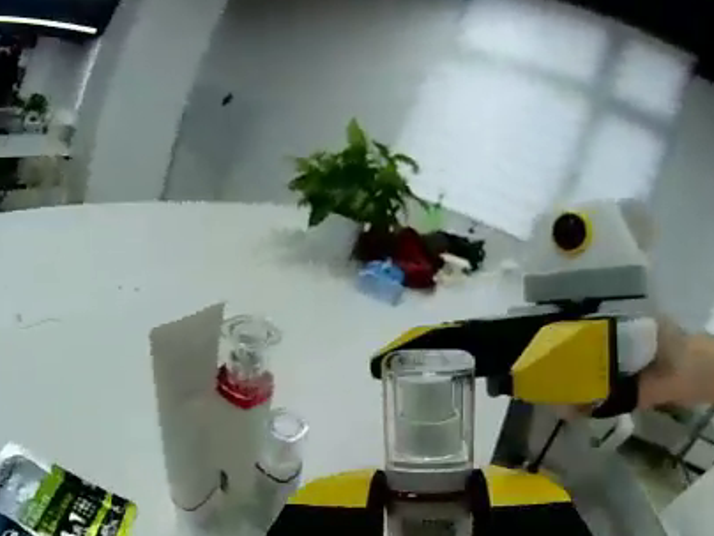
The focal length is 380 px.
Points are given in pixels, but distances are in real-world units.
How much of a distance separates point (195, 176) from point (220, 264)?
2767mm

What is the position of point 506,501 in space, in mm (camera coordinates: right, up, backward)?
(37, -60, -77)

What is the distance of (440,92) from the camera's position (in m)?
2.242

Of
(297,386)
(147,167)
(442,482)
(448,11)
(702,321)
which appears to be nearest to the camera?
(442,482)

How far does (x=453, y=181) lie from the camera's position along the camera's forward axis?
2.276 meters

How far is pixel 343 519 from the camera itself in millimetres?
77

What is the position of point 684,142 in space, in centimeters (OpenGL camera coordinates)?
(202.1, 90.2, -160.7)

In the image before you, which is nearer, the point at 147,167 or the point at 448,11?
the point at 448,11

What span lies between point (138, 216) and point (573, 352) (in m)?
1.062

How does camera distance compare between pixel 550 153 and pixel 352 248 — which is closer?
pixel 352 248

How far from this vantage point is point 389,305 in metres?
0.845

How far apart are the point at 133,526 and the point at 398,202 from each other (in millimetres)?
973

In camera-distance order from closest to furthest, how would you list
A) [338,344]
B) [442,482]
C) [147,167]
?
1. [442,482]
2. [338,344]
3. [147,167]

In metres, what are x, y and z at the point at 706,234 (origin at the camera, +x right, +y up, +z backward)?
(2.178, 0.301, -1.602)

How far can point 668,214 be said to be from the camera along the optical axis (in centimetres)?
171.4

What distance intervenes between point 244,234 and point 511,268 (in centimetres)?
126.9

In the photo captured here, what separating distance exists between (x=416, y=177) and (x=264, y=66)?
65.48 inches

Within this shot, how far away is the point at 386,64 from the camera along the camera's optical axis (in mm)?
2365

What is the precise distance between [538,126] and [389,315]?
1891 mm

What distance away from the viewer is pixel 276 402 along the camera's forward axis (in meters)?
0.420

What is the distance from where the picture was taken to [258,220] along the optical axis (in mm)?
1237

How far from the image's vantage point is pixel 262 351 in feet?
0.779

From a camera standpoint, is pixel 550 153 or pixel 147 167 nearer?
pixel 550 153
